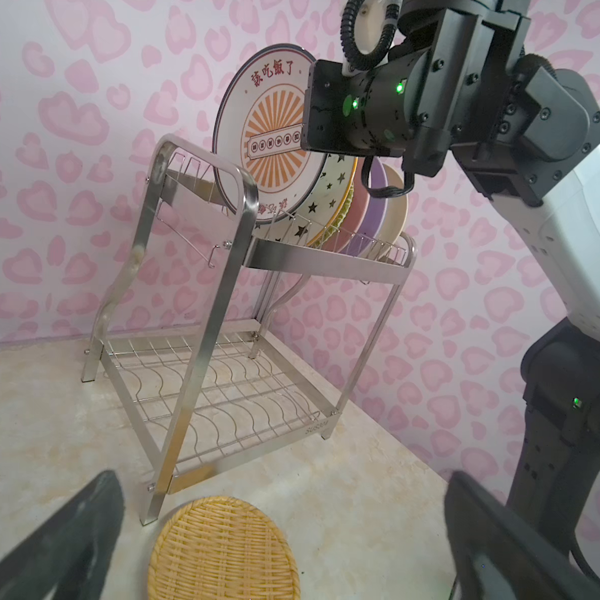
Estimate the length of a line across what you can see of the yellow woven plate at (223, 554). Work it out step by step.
True size ≈ 16.8 cm
Edge pixels: (154, 548), (289, 548)
Apparent size = 289 - 154 = 135 px
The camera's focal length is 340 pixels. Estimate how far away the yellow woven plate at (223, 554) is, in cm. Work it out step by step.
Distance from the camera = focal length × true size / apparent size = 340 × 16.8 / 135 = 42.3 cm
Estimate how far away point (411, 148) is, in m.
0.223
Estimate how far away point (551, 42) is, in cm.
66.5
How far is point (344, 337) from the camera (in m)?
0.960
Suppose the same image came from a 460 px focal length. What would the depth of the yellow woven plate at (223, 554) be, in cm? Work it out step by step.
Distance from the camera = focal length × true size / apparent size = 460 × 16.8 / 135 = 57.2 cm
